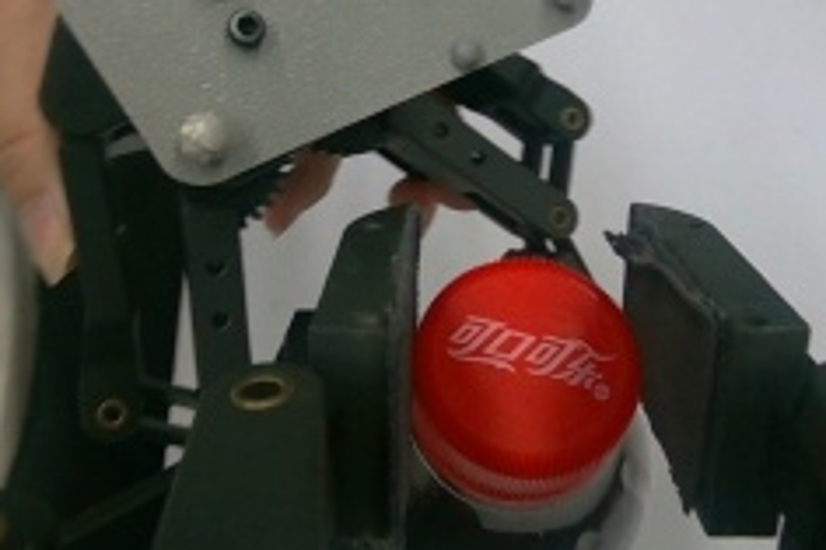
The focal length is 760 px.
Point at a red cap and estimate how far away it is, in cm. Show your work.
Pixel: (523, 383)
Edges: (526, 257), (526, 502)
Apparent size = 502 - 257 = 245 px
Real size ≈ 3.4 cm
Distance = focal length × real size / apparent size = 760 × 3.4 / 245 = 10.5 cm
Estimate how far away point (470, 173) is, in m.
0.155
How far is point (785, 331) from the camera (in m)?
0.071
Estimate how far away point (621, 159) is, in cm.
33.2
